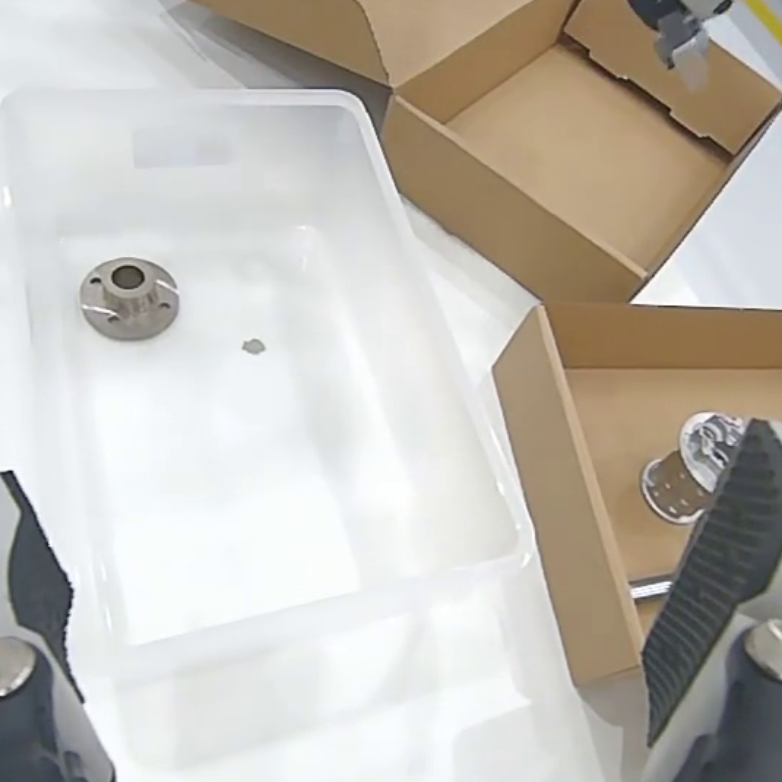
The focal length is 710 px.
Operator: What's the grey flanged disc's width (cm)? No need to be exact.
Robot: It measures about 5 cm.
